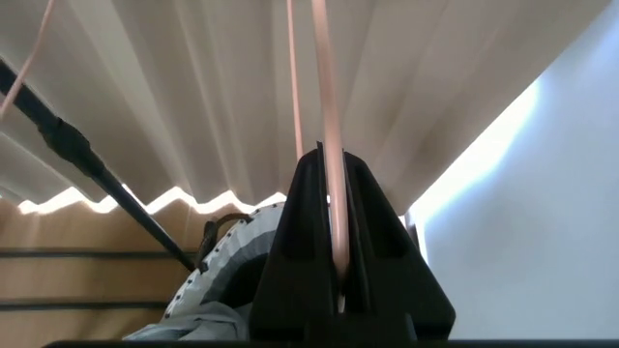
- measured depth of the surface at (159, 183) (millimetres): 1081
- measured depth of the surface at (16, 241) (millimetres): 984
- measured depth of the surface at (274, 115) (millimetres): 856
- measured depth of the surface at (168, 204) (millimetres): 1135
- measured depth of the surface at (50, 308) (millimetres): 945
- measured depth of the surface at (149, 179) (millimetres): 1054
